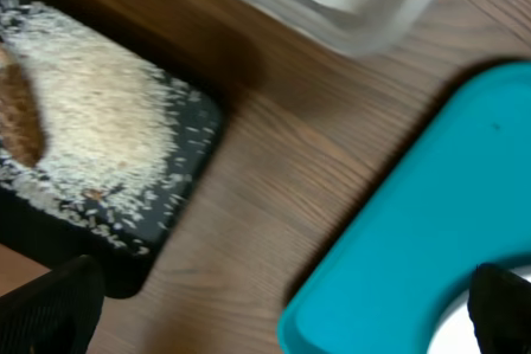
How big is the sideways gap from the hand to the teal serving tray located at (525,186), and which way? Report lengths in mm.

right: 168

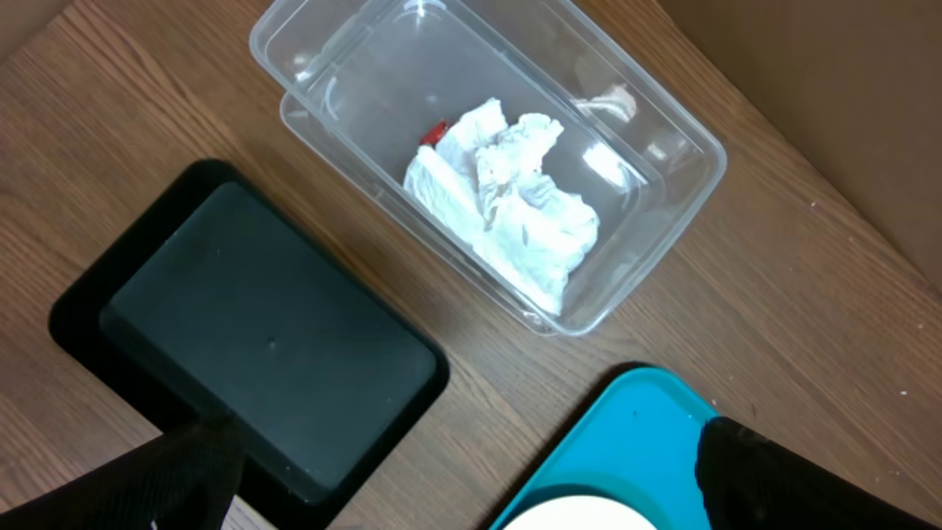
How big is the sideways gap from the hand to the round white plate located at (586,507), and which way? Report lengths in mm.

right: 100

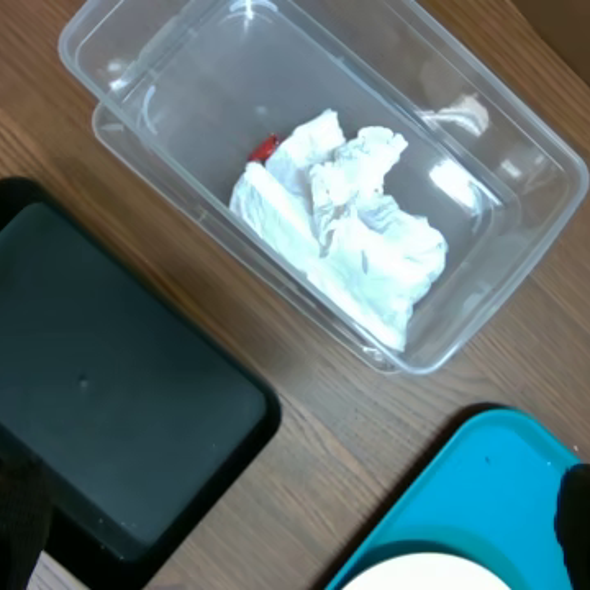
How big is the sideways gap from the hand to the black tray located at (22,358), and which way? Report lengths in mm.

left: 218

